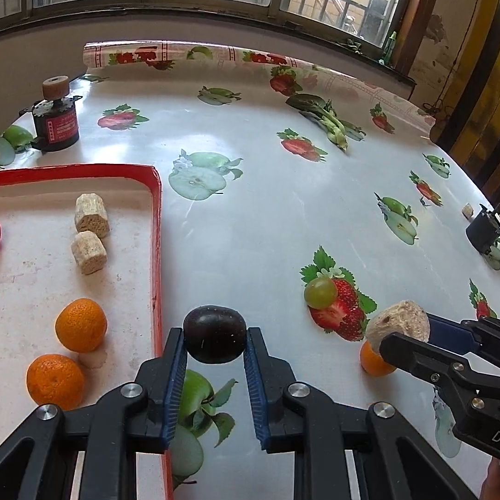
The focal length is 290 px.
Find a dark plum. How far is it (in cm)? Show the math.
Location: (214, 335)
Opposite edges: (183, 334), (246, 334)
Apparent span = 246 − 183 = 63 px
Physical span ≈ 2.6 cm
Distance = focal length × physical span / apparent span = 290 × 2.6 / 63 = 12.0 cm
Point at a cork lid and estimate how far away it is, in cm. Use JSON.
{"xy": [56, 88], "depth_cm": 24.6}
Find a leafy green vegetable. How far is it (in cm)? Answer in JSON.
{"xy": [325, 119], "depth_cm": 43.7}
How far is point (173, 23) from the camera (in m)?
0.91
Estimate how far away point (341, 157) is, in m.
0.39
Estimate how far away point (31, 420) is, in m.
0.06
